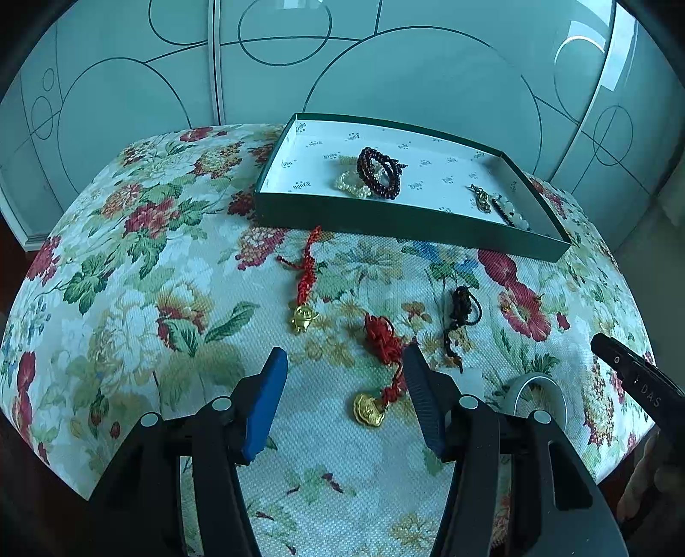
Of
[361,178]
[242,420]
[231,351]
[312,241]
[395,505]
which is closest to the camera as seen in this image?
[242,420]

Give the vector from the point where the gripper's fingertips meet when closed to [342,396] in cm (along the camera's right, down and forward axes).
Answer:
(-0.2, 2.9, 1.3)

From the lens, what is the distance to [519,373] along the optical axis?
0.524 feet

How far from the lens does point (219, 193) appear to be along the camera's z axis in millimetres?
237

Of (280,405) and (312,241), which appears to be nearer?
(280,405)

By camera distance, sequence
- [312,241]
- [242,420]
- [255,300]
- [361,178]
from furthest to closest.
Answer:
1. [361,178]
2. [312,241]
3. [255,300]
4. [242,420]

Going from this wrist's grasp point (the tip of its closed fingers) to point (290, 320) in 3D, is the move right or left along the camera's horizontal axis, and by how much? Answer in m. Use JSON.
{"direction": "left", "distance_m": 0.036}

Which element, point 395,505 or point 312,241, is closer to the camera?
point 395,505

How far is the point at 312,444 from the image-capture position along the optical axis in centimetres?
12.5

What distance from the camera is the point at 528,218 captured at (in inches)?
11.21

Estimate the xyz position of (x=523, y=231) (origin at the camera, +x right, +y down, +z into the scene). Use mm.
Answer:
(169, -53, 205)

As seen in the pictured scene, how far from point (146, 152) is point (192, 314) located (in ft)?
1.175

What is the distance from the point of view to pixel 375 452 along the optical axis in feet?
0.411

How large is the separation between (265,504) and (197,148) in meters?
0.413

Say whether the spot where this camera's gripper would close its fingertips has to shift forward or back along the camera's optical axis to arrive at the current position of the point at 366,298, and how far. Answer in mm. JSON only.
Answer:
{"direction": "forward", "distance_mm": 54}

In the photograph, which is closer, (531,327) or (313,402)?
(313,402)

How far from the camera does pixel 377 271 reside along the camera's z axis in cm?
19.9

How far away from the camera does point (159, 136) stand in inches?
12.99

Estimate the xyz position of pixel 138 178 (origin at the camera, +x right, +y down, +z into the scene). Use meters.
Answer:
(-0.283, -0.148, 0.252)

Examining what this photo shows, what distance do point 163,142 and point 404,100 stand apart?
1.371ft

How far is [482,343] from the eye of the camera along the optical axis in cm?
17.2

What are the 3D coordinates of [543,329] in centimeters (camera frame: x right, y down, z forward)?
(17.9, 3.9, 18.5)

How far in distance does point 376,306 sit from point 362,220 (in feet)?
0.235

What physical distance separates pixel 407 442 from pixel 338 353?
0.229 ft

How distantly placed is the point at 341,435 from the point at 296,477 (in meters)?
0.035

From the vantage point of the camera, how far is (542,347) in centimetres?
17.5

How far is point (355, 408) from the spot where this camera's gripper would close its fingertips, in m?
0.035
